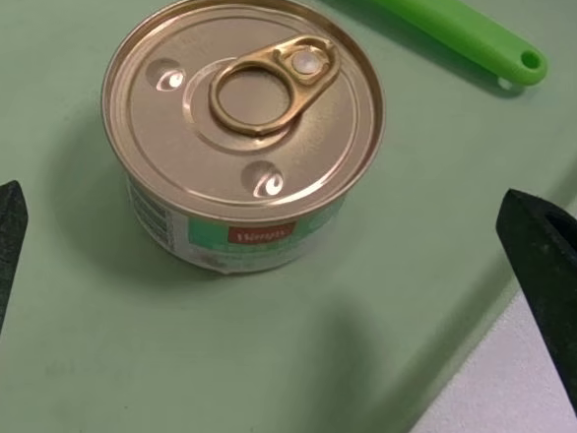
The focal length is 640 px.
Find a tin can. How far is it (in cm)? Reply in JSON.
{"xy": [240, 84], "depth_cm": 15.4}
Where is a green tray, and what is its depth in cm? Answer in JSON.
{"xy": [206, 401], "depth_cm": 15.3}
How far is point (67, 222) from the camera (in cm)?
17.3
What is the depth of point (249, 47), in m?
0.158
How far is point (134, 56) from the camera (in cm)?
15.4
